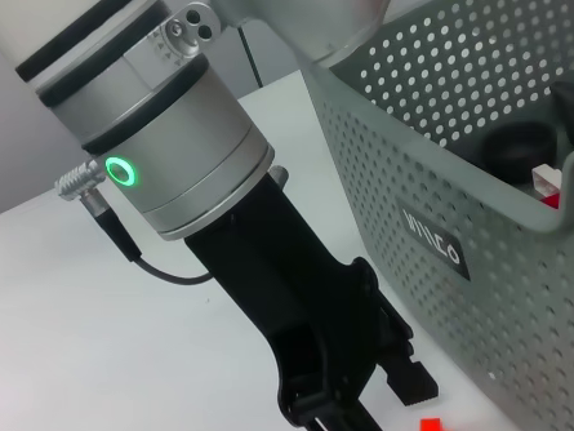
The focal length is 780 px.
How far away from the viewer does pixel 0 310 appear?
615 millimetres

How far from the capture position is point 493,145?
529 millimetres

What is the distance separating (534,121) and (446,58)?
76 mm

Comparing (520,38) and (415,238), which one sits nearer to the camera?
(415,238)

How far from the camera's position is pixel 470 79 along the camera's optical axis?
1.694 ft

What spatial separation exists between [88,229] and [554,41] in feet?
1.314

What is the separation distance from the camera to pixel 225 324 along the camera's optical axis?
50.7 cm

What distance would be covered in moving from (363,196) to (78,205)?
37.6 centimetres

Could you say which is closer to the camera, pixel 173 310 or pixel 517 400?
pixel 517 400

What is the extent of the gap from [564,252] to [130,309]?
374 mm

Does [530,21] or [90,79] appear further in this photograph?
[530,21]

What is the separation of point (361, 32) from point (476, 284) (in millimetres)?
113

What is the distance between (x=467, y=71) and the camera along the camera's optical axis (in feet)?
1.683

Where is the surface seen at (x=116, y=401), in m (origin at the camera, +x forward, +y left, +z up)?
(0.481, 0.105, -0.115)

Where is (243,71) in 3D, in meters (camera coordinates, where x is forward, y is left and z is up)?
(0.922, 0.052, 0.170)

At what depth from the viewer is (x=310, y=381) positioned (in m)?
0.323

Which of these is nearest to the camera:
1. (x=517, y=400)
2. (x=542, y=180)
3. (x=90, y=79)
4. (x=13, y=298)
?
(x=90, y=79)

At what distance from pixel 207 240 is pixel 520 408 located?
0.159 metres

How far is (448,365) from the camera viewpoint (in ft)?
1.362

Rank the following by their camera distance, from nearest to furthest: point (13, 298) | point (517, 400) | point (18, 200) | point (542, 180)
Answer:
point (517, 400) < point (542, 180) < point (13, 298) < point (18, 200)

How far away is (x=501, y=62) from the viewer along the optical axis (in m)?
0.519

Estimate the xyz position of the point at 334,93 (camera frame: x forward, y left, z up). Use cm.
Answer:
(36.0, -2.2, 5.6)

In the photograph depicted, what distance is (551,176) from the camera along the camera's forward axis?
492 millimetres
